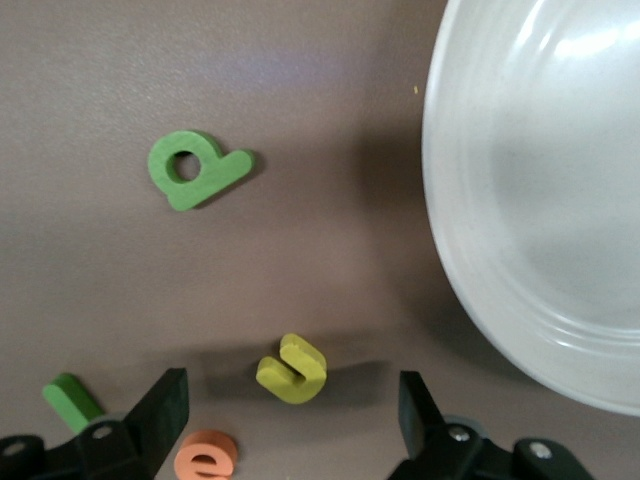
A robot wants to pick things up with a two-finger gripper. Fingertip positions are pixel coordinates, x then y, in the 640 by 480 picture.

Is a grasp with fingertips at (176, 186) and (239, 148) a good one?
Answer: No

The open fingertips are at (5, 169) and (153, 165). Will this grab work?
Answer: No

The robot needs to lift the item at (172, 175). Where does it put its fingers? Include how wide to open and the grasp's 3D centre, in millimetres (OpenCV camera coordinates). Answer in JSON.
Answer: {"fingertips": [[160, 99], [240, 216]], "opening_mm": 47, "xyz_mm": [-42, -28, 133]}

